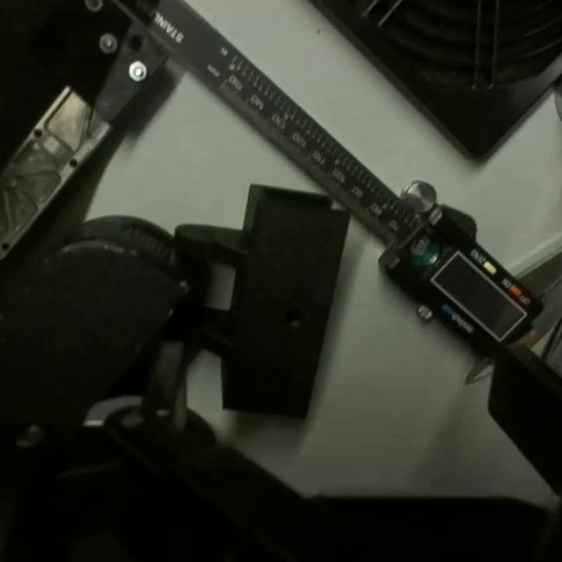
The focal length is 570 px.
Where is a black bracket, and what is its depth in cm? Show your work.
Position in the image: (263, 334)
Endpoints: (231, 408), (268, 187)
Apparent size = √((268 − 231)² + (408 − 187)²) = 224 px
Physical size ≈ 8.0 cm
Depth = focal length × physical size ÷ apparent size = 570 × 8.0 ÷ 224 = 20.4 cm
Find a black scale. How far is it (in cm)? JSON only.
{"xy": [446, 272], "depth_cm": 21.6}
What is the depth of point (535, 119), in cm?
21.4
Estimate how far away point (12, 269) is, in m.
0.220
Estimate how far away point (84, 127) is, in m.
0.198
